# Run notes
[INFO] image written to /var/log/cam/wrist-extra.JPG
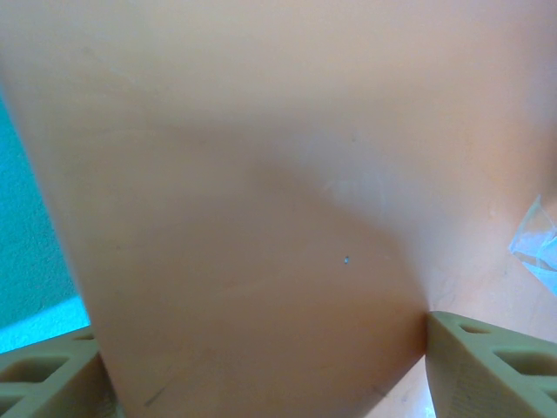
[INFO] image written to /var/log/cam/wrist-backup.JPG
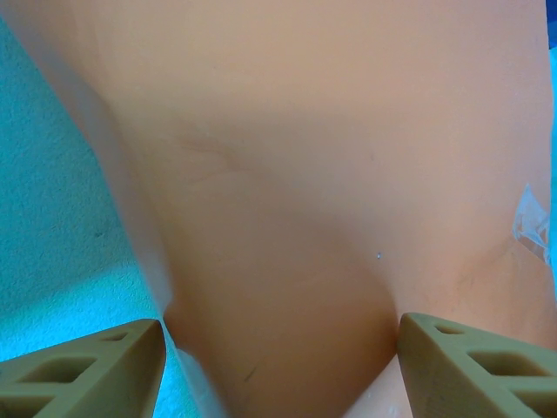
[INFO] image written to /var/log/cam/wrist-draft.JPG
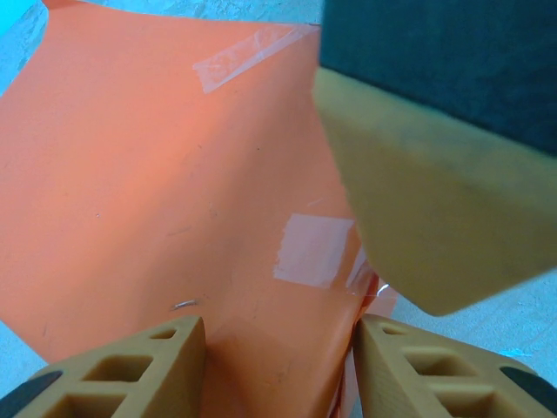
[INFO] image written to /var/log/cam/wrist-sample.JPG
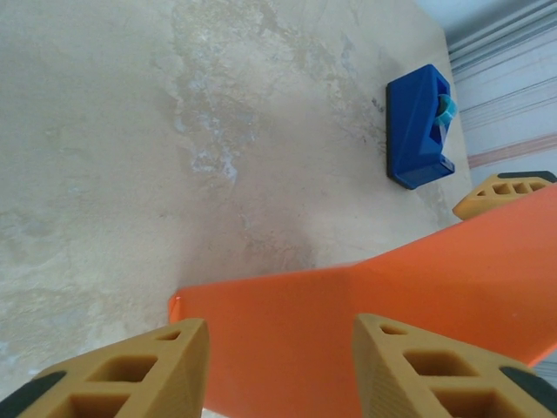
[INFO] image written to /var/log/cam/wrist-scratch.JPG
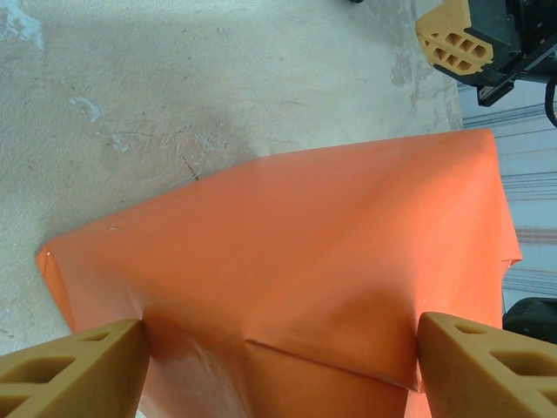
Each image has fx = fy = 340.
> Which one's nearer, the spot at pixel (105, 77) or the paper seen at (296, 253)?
the paper seen at (296, 253)
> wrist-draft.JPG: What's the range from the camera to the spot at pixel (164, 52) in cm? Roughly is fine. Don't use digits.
fourteen centimetres
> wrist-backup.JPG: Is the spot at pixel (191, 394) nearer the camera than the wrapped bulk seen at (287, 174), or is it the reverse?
the wrapped bulk seen at (287, 174)
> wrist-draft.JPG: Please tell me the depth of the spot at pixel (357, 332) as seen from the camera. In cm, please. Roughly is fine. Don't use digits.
nine centimetres
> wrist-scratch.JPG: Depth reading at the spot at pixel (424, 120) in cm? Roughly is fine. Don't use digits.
forty-five centimetres
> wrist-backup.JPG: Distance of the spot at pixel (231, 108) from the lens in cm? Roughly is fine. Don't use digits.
seven centimetres
